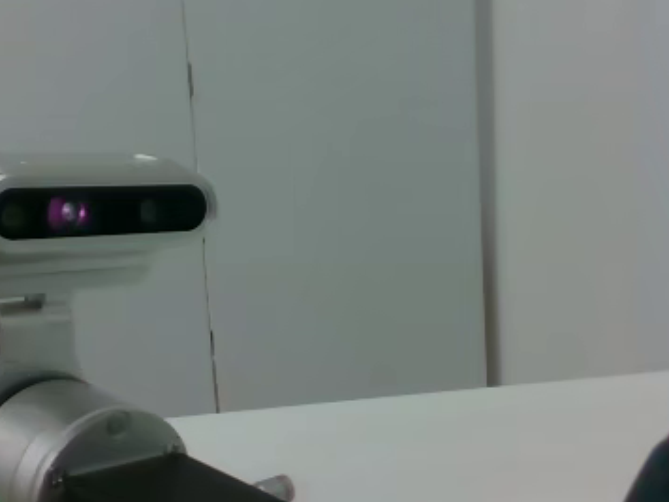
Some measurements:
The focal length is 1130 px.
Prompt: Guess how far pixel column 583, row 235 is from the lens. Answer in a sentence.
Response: I'd estimate 1.1 metres.

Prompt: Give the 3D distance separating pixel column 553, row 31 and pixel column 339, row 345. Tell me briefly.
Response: Approximately 0.5 metres.

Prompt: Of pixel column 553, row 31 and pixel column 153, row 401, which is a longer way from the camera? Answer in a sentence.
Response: It's pixel column 153, row 401.

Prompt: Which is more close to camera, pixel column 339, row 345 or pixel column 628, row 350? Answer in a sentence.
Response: Pixel column 628, row 350 sits closer.

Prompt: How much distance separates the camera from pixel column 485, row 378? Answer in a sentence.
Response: Pixel column 485, row 378 sits about 1.4 metres away.

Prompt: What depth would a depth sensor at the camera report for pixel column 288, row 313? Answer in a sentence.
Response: The depth is 1.4 metres.

